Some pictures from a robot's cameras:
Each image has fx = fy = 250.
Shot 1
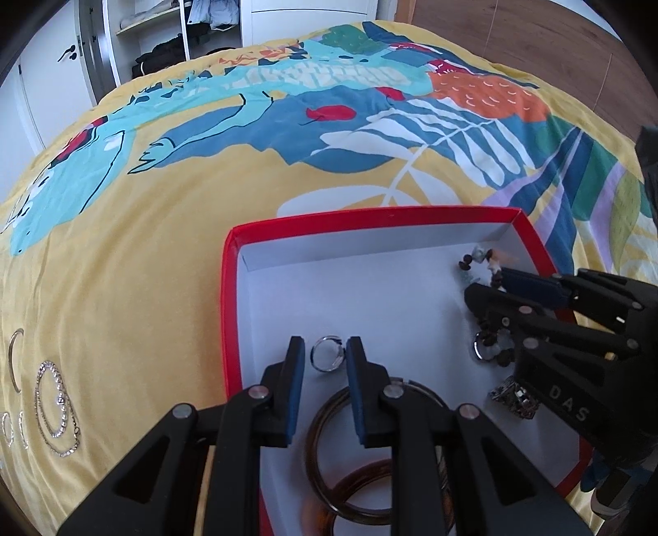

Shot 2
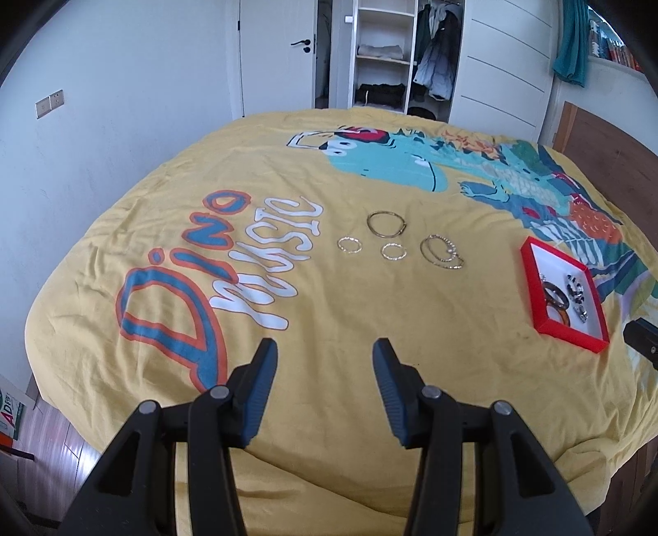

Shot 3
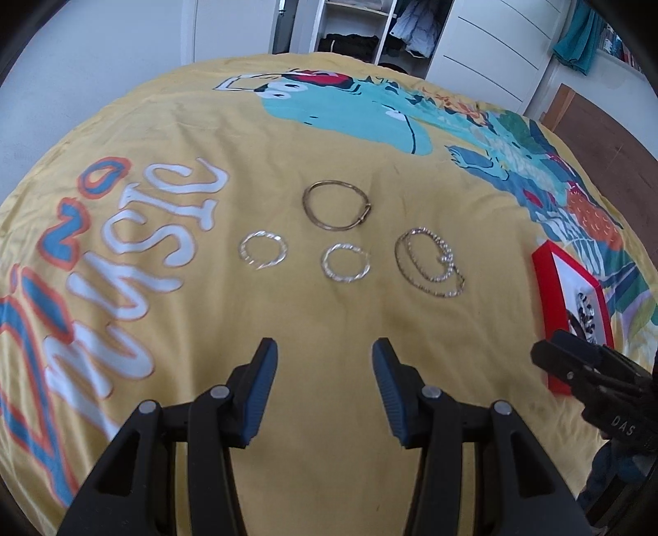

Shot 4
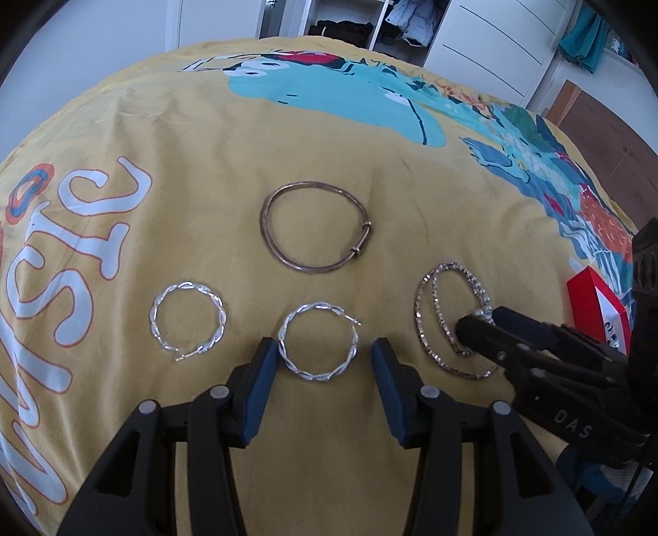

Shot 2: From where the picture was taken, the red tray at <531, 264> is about 34.8 cm away.
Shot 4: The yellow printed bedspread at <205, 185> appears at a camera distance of 14.8 cm.
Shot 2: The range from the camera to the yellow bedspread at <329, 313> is 29.5 cm.
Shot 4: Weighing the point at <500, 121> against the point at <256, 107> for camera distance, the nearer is the point at <256, 107>.
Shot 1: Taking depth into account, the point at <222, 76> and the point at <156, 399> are 59.5 cm apart.
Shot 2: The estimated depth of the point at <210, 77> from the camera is 142.7 cm.
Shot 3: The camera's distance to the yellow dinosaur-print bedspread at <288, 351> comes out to 16.0 cm.
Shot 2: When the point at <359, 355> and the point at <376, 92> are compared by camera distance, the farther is the point at <376, 92>.
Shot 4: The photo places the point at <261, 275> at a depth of 12.5 cm.
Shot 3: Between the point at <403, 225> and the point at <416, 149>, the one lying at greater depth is the point at <416, 149>.
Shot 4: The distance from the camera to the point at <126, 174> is 13.2 cm.
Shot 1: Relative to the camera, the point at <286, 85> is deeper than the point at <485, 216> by 16.9 cm.
